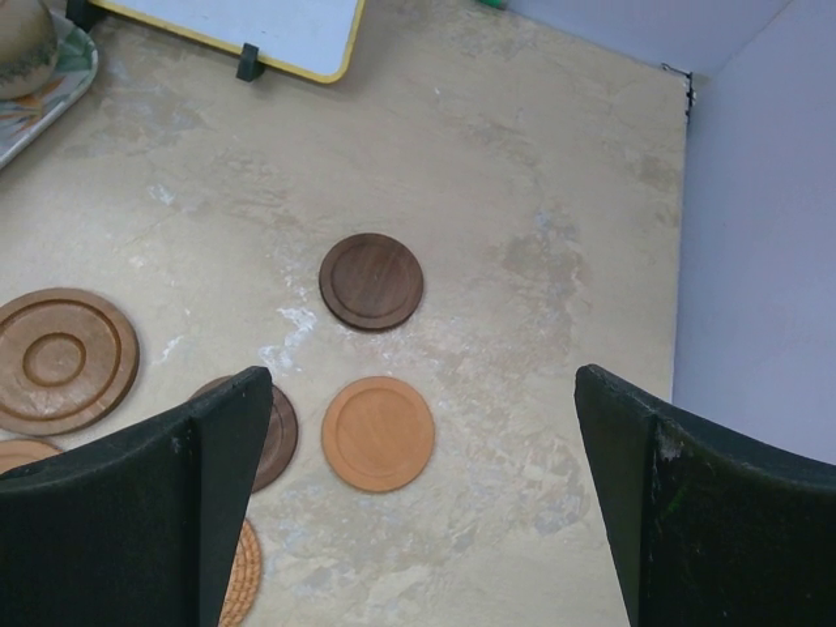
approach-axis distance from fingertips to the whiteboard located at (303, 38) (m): 0.408
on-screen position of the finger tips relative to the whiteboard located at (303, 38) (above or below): below
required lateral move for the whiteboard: left
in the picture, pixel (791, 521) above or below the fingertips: below
